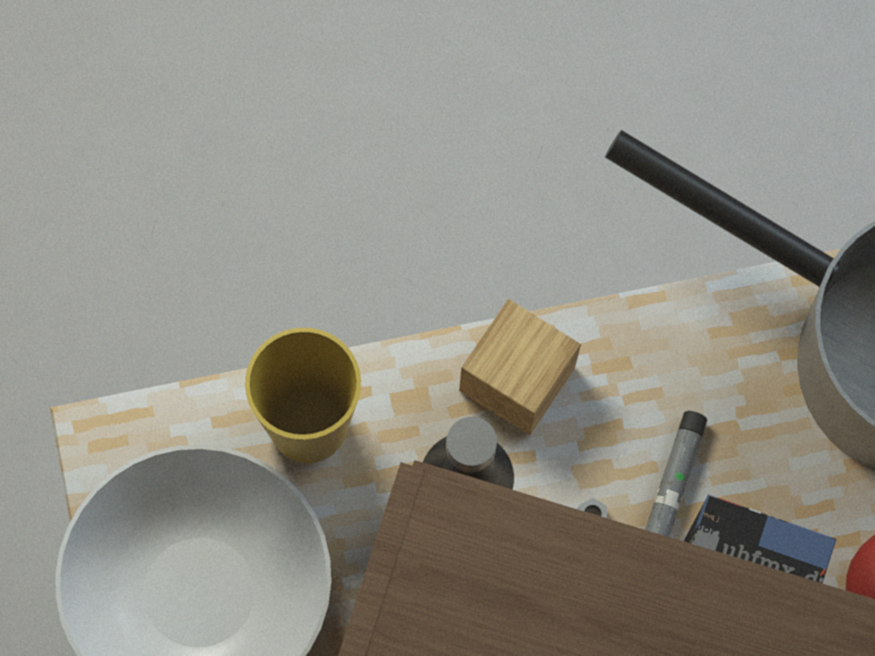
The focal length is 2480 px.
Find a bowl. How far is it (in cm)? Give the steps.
Pixel: (193, 560)
Edge pixels: (59, 550), (327, 550)
Span in the image = 327 - 59 = 268 px
Actual span ≈ 17.7 cm
Distance from the camera = focal length · actual span / span in the image = 2480 · 17.7 / 268 = 163.8 cm
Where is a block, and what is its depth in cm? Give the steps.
Pixel: (519, 366)
Edge pixels: (491, 410), (546, 322)
Span in the image = √((546 - 491)² + (410 - 322)²) = 104 px
Actual span ≈ 7.5 cm
Distance from the camera = focal length · actual span / span in the image = 2480 · 7.5 / 104 = 178.8 cm
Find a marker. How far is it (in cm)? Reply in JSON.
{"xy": [677, 473], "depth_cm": 169.7}
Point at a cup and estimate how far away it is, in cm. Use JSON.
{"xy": [304, 392], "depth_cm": 172.3}
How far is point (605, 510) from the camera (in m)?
1.70
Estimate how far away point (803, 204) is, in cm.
242.3
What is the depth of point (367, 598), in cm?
137.2
